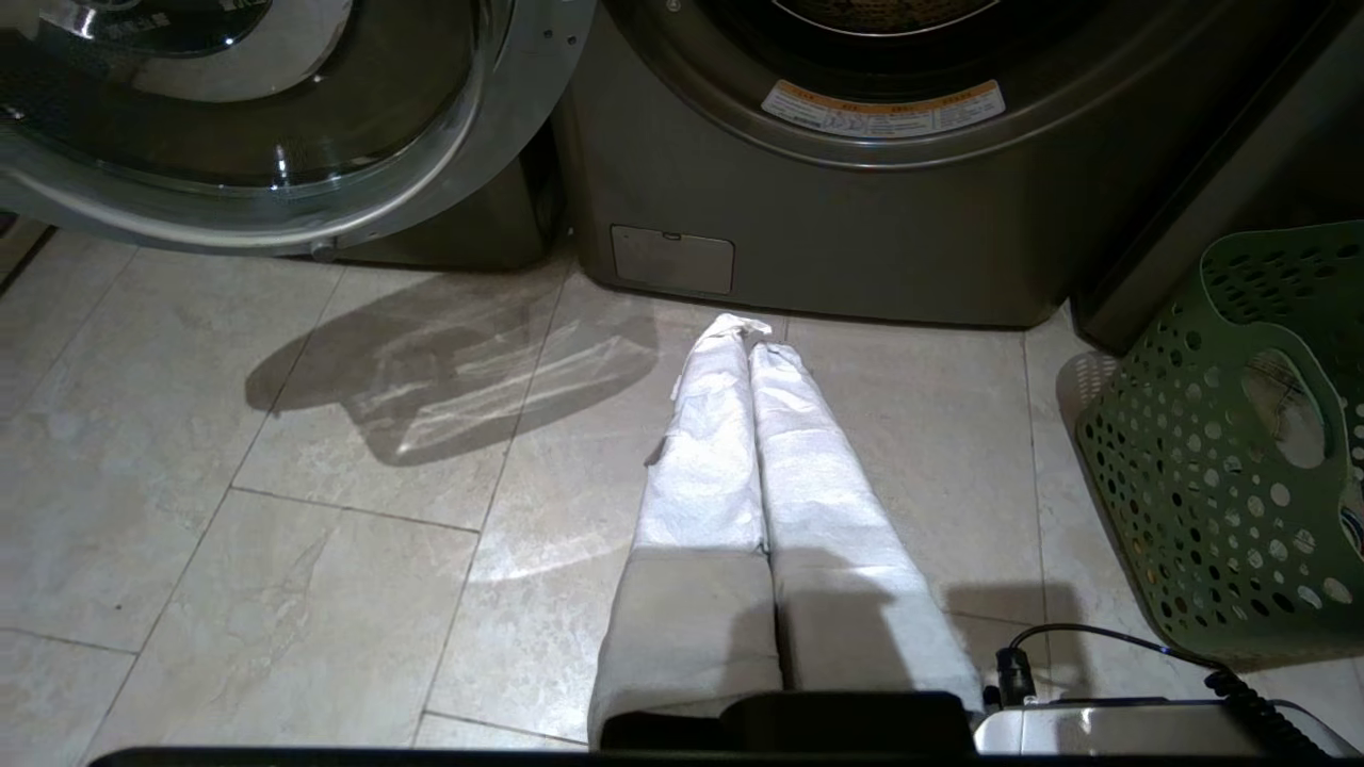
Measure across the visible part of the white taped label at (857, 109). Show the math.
True size ≈ 24.0 cm
Opposite edges: (763, 109), (1005, 109)
Size in pixels = 1005 - 763 = 242 px
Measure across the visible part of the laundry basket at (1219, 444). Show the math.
True size ≈ 41.5 cm
Opposite edges: (1219, 240), (1219, 657)
Size in pixels = 657 - 240 = 417 px
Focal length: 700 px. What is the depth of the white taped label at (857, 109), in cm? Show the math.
Distance = focal length · true size / size in pixels = 700 · 24.0 / 242 = 69.4 cm
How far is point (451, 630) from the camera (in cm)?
76.7
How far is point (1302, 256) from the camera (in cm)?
69.5
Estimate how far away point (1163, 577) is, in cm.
73.0
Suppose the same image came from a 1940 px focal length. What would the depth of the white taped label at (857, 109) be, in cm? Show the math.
Distance = focal length · true size / size in pixels = 1940 · 24.0 / 242 = 192.4 cm
